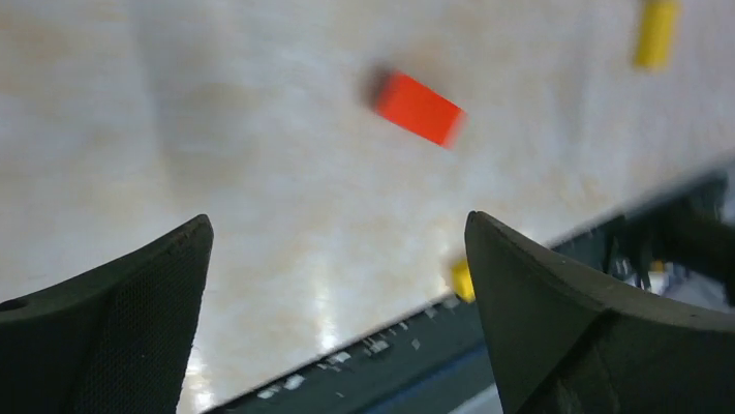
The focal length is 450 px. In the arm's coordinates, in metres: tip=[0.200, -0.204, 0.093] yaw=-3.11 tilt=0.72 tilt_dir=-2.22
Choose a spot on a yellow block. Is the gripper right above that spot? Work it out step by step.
Yellow block: at (661, 5)
Where the gripper would land: (259, 158)
Offset right in the picture ≈ 0.301 m
Offset up in the picture ≈ 0.073 m
Picture right, in the arm's axes = (cos(yaw), sin(yaw)) = (cos(-3.11), sin(-3.11)) = (-1.000, -0.032)
Picture up, in the arm's axes = (-sin(yaw), cos(yaw)) = (0.032, -1.000)
Move = offset right · picture right + offset up · picture up = 0.301 · (-1.000, -0.032) + 0.073 · (0.032, -1.000) = (-0.299, -0.083) m
New position = tip + move = (0.200, -0.204) + (-0.299, -0.083) = (-0.099, -0.287) m
Distance to move = √((-0.299)² + (-0.083)²) = 0.310 m
Lined up (within 0.02 m)? 0.310 ≥ 0.02, so no
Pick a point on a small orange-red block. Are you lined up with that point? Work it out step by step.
Small orange-red block: at (411, 106)
Where the gripper would land: (259, 158)
Offset right in the picture ≈ 0.077 m
Offset up in the picture ≈ 0.021 m
Picture right, in the arm's axes = (cos(yaw), sin(yaw)) = (cos(-3.11), sin(-3.11)) = (-1.000, -0.032)
Picture up, in the arm's axes = (-sin(yaw), cos(yaw)) = (0.032, -1.000)
Move = offset right · picture right + offset up · picture up = 0.077 · (-1.000, -0.032) + 0.021 · (0.032, -1.000) = (-0.076, -0.023) m
New position = tip + move = (0.200, -0.204) + (-0.076, -0.023) = (0.124, -0.227) m
Distance to move = √((-0.076)² + (-0.023)²) = 0.079 m
Lined up (within 0.02 m)? 0.079 ≥ 0.02, so no
